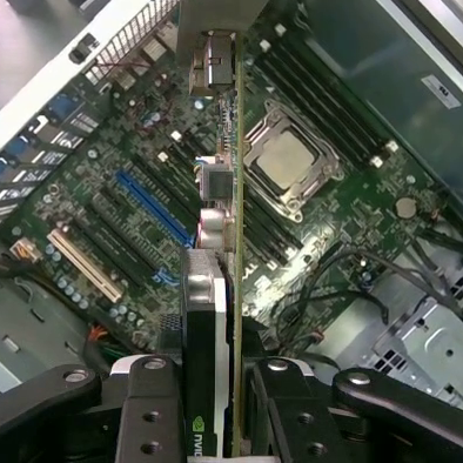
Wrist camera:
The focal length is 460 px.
- How much is the width of the cpu socket at x=289, y=162?
- 8.3 cm
- Please report the distance between the lens and the motherboard at x=109, y=222.
- 42.8 cm
